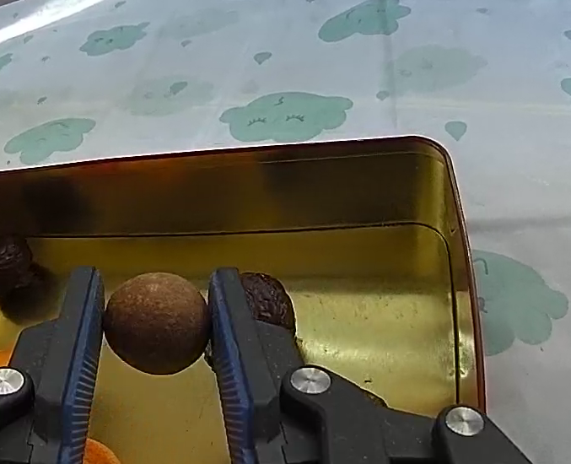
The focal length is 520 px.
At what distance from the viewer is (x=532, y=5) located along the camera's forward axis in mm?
299

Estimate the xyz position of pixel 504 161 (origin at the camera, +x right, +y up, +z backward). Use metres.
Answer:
(0.103, 0.028, -0.225)

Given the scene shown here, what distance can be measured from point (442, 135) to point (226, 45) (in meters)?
0.174

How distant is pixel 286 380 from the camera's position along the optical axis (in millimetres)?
83

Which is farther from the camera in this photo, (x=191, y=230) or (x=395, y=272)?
(x=191, y=230)

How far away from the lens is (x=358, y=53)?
0.301 metres

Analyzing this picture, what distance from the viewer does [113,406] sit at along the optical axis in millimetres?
185

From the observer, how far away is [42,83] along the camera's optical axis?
0.368 metres

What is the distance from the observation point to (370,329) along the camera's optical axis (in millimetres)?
189

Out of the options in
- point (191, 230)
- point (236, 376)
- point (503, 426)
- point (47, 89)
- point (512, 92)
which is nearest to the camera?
point (236, 376)

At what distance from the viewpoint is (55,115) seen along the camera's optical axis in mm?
330

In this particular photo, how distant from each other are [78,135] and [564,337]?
11.44 inches

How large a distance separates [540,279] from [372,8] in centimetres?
22.8

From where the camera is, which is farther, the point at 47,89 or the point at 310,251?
the point at 47,89

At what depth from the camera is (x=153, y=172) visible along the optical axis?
0.664 feet

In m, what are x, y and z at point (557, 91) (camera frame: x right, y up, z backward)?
(0.150, 0.066, -0.245)

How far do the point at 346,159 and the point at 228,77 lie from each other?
158 millimetres

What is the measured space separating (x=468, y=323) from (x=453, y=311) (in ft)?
0.147

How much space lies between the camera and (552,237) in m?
0.194

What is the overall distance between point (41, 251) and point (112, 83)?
153 millimetres

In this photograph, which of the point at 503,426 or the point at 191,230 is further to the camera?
the point at 191,230

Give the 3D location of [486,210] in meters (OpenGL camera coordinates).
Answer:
(0.086, 0.006, -0.211)

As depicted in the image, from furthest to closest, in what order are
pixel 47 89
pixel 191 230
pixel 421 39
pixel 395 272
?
pixel 47 89
pixel 421 39
pixel 191 230
pixel 395 272
